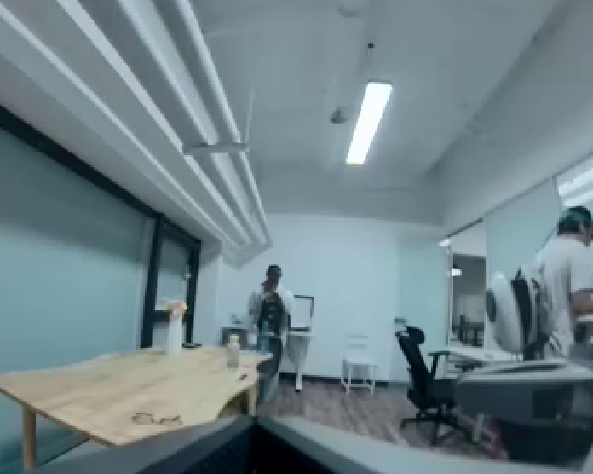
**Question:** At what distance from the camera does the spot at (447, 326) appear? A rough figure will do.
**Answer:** Around 367 centimeters.

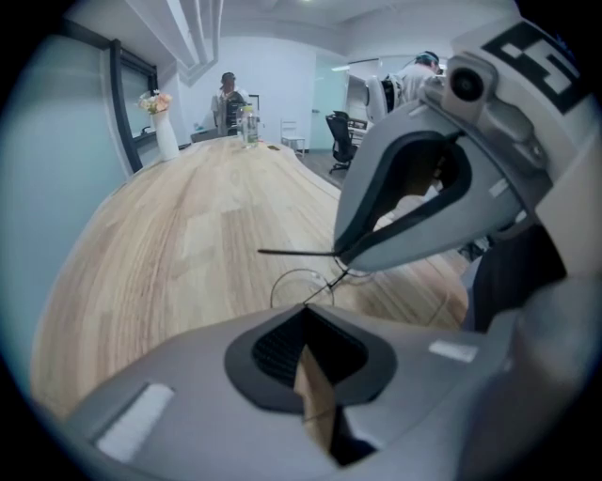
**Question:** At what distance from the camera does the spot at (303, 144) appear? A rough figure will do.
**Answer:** Around 290 centimeters.

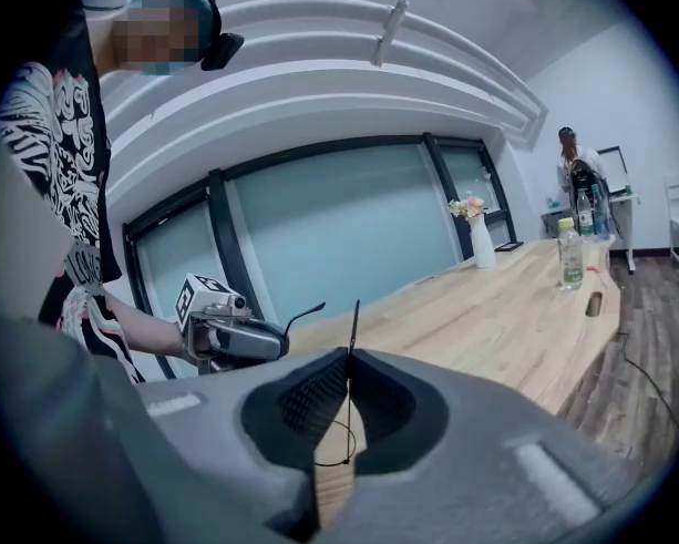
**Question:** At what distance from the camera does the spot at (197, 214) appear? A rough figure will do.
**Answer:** Around 96 centimeters.

